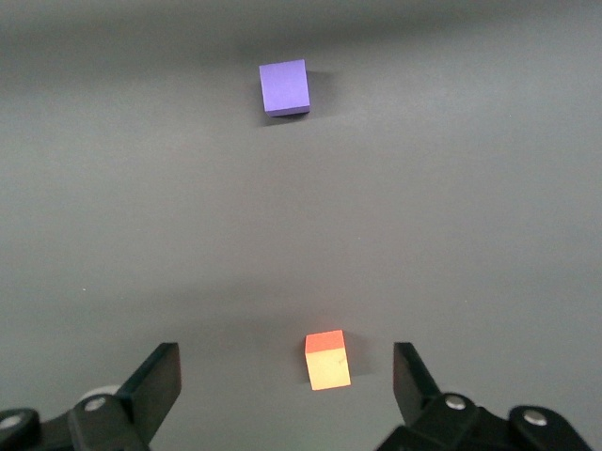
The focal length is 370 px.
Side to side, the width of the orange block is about 6 centimetres.
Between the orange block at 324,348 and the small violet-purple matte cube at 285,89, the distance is 38 centimetres.
